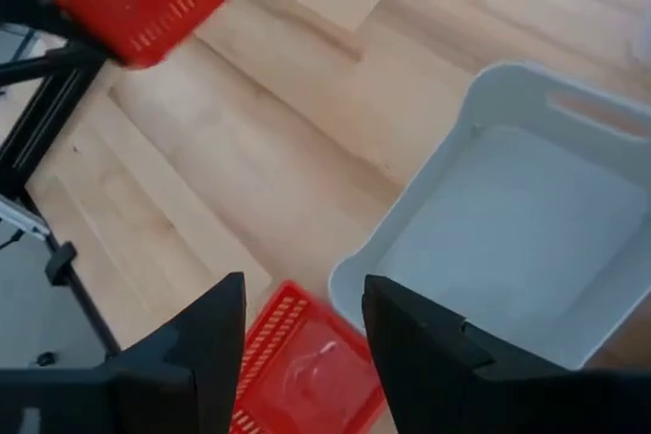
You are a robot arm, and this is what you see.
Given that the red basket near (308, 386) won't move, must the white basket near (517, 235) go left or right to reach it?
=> left
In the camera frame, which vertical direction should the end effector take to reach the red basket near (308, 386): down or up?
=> down
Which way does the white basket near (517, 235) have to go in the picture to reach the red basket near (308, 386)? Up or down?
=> down
